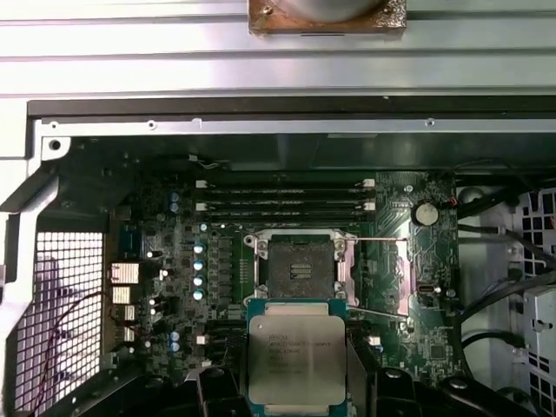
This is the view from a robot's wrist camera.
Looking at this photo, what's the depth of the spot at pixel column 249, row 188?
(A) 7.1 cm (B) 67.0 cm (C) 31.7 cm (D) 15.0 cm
C
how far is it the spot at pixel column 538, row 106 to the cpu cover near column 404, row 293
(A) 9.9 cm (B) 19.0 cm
B
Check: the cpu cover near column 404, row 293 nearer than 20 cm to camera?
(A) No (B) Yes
A
